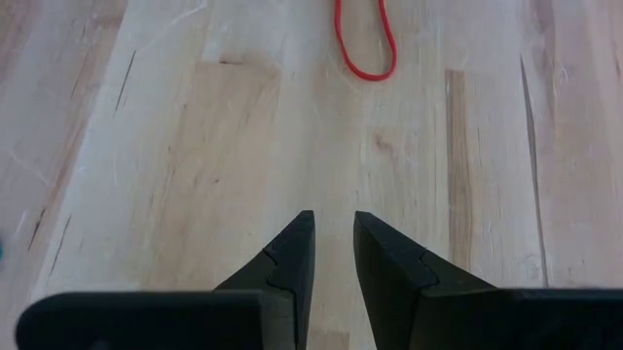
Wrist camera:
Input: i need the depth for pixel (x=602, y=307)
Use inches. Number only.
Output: 1.4
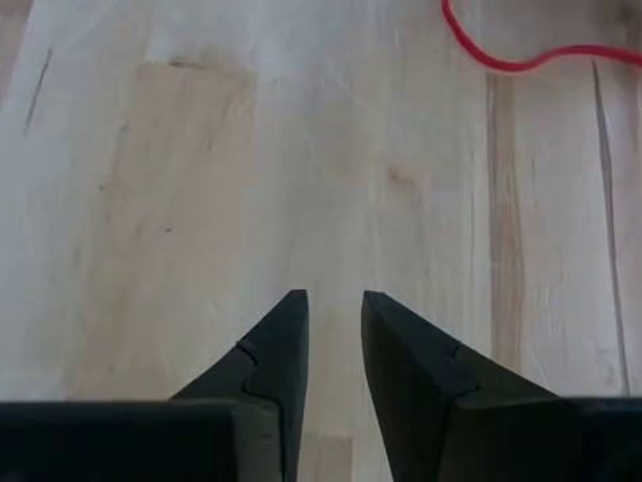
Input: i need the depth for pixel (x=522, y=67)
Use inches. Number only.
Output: 6.8
